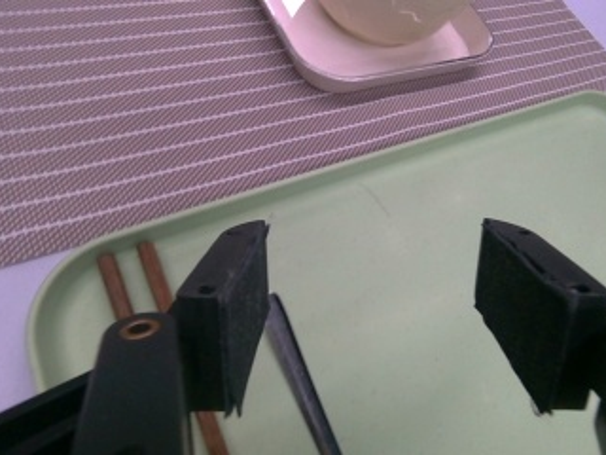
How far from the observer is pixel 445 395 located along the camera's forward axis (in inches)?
6.81

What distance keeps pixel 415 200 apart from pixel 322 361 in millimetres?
99

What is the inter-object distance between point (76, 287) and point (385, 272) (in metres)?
0.129

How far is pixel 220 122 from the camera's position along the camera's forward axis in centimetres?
21.6

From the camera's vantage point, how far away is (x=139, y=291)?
0.552ft

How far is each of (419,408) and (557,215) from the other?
14.6 cm

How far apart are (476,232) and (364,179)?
0.219 feet

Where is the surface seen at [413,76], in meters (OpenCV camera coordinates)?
(0.070, -0.095, 0.252)

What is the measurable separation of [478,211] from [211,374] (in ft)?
0.621

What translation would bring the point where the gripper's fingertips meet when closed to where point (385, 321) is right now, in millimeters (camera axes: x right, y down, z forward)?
(19, 36, 71)

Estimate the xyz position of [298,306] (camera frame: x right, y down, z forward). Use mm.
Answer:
(-2, 34, 178)

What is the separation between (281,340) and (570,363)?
118mm

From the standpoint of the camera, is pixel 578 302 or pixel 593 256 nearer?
pixel 578 302

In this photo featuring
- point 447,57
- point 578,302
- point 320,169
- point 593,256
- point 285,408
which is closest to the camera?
point 578,302

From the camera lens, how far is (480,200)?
0.225 m

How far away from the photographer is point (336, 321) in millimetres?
178

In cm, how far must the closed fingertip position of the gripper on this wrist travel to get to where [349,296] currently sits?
7.7

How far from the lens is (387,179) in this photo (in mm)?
218

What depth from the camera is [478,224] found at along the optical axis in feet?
0.712

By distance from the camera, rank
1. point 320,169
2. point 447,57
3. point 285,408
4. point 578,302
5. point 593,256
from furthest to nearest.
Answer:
1. point 447,57
2. point 593,256
3. point 320,169
4. point 285,408
5. point 578,302

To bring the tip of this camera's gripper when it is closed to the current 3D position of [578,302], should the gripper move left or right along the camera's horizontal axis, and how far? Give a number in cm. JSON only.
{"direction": "right", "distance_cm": 2.8}

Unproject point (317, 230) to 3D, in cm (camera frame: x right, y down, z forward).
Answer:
(0.7, 0.1, 19.6)

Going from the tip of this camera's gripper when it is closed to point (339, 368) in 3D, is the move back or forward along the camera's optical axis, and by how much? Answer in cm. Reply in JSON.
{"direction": "forward", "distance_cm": 5.8}

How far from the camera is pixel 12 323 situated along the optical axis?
15.8cm

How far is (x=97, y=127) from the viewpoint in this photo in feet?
0.658

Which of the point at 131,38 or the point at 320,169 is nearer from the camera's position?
the point at 320,169

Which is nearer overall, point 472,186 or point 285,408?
point 285,408
